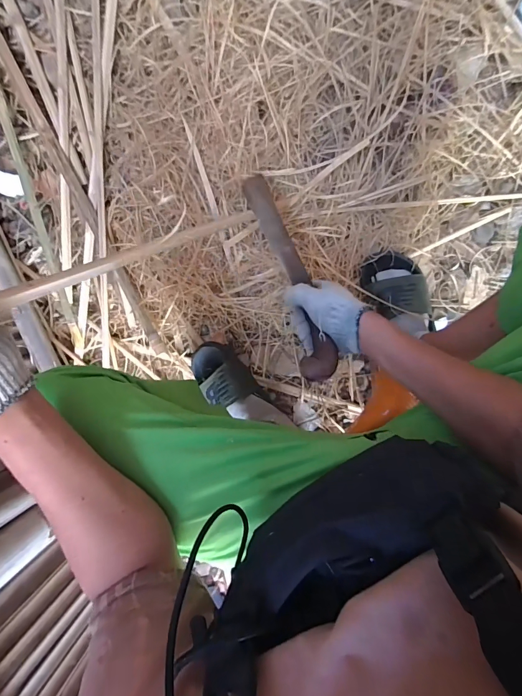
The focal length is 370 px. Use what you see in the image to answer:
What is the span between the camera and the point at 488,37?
61.3 centimetres

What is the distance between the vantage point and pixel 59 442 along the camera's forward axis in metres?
0.341

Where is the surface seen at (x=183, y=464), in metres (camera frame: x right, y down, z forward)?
(-0.093, 0.139, 0.440)

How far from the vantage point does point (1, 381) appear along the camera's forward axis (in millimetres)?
299

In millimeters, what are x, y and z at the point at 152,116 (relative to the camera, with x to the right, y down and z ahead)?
(-208, -447, 705)

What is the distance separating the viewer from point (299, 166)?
27.47 inches

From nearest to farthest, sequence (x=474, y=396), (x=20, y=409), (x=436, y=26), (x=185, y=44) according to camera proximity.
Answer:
(x=20, y=409) → (x=474, y=396) → (x=436, y=26) → (x=185, y=44)

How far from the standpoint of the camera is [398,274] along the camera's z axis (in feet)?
2.263

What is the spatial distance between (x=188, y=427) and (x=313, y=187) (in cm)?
51.9

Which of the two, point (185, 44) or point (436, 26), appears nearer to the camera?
point (436, 26)

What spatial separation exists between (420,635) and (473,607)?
0.045 metres

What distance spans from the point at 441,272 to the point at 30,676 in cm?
102.3

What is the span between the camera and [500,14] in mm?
602

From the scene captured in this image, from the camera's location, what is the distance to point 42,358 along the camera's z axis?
77.4 cm

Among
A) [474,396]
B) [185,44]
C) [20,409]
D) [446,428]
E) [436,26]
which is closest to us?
[20,409]

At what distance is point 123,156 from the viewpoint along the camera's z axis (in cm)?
75.4

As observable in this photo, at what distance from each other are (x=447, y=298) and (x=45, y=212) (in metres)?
0.885

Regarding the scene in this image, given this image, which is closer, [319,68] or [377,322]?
[377,322]

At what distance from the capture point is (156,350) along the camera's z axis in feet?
2.602

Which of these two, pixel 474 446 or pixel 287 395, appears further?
pixel 287 395

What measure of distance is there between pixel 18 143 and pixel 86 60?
0.220 meters

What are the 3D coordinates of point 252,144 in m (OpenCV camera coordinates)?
(-0.016, -0.386, 0.695)

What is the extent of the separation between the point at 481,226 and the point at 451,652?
0.703 meters
